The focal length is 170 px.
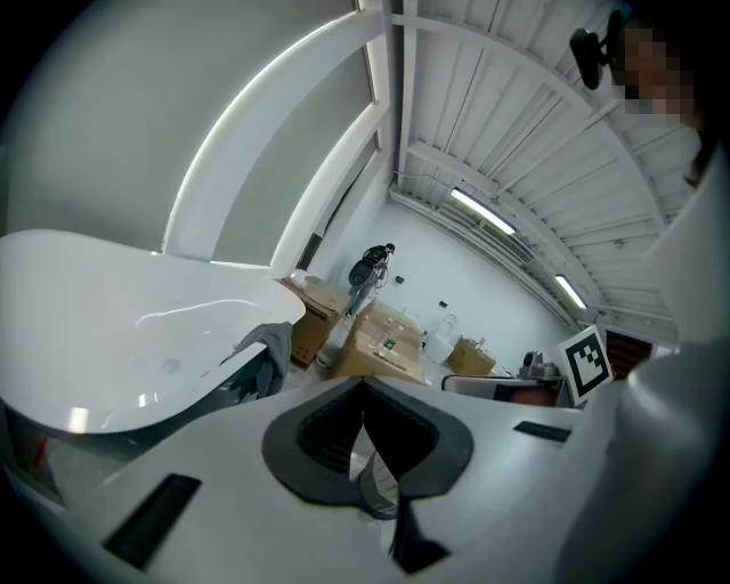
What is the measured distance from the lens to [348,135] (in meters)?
1.343

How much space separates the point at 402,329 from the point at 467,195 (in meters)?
2.304

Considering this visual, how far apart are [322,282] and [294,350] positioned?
0.759m

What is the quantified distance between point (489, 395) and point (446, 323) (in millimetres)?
3666

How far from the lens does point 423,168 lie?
2434mm

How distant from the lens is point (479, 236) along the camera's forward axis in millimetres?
2914

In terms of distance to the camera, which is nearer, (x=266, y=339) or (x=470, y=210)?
(x=266, y=339)

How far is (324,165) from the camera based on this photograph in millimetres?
1394

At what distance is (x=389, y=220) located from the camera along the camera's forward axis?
11.711ft

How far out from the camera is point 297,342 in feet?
3.772

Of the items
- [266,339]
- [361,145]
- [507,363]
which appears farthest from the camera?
[507,363]

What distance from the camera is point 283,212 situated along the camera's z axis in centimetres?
133.1

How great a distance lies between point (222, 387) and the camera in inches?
10.19

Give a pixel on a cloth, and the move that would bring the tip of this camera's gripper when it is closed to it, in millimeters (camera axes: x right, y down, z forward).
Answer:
(277, 351), offset (-260, 129, 382)

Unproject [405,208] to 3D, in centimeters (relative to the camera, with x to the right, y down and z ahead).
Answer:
(103.3, -189.4, 350.6)

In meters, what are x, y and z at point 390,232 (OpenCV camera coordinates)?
(0.693, -1.339, 3.585)

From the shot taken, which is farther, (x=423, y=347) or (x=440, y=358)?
(x=423, y=347)

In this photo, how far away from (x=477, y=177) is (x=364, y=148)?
5.153 ft
